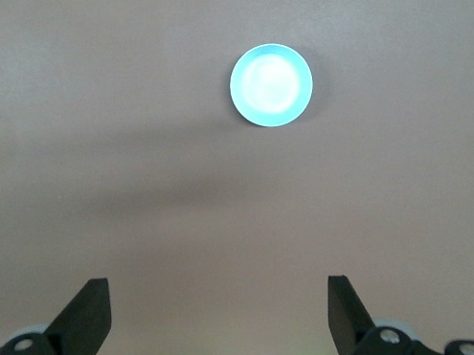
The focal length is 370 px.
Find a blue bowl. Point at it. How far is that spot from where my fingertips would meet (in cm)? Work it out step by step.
Where the fingertips would meet: pixel (219, 282), depth ≈ 16.4 cm
Blue bowl: pixel (272, 84), depth ≈ 58.4 cm
Forward = object depth - fingertip depth = 58.4 - 16.4 = 42.0 cm
Right of the fingertips ≈ 5.6 cm
Down from the fingertips ≈ -15.9 cm
Straight-line distance = √(forward² + right² + down²) = √(42.0² + 5.6² + (-15.9)²) = 45.3 cm
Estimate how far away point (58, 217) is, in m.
0.631
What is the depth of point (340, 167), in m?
0.608
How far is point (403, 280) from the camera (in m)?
0.643
